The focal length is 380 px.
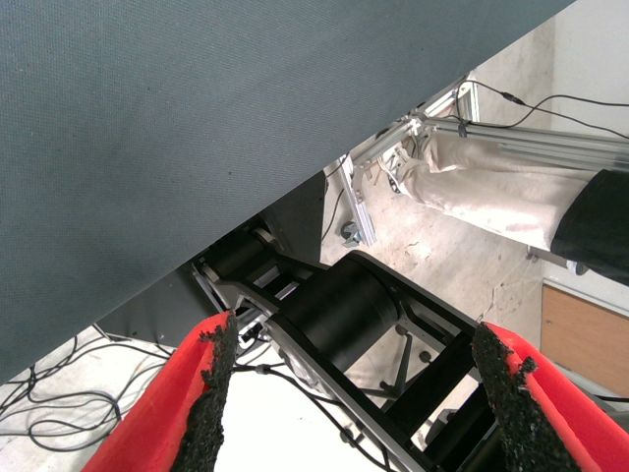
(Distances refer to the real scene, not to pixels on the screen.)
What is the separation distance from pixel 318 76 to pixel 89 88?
0.367 feet

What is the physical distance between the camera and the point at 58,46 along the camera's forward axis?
14.0 centimetres

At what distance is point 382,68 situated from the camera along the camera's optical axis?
0.232m

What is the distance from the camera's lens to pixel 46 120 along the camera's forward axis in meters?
0.144

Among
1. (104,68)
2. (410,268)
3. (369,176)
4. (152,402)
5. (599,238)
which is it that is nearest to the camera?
(152,402)

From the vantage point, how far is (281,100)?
0.200 m

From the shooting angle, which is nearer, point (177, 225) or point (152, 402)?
point (152, 402)

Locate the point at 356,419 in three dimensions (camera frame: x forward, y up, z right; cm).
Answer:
(41.8, -19.7, 3.9)

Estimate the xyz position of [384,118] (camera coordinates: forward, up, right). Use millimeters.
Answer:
(246, 78, 41)

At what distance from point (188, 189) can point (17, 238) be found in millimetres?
70

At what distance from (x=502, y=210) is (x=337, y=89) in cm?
103.3

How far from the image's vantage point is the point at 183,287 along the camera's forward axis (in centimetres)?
82.1

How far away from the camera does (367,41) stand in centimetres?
22.0

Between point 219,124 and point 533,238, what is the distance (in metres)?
1.098

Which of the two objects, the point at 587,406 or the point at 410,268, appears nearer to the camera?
the point at 587,406

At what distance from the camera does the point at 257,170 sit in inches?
8.02

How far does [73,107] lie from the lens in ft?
0.484

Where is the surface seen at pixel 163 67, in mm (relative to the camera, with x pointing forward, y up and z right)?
(162, 74, -67)

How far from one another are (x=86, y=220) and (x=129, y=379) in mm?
1113

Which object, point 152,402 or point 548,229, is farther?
point 548,229

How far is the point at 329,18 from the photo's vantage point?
0.201m

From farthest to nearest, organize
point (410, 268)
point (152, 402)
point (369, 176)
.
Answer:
point (410, 268) → point (369, 176) → point (152, 402)

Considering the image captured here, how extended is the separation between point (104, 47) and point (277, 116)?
0.082 meters
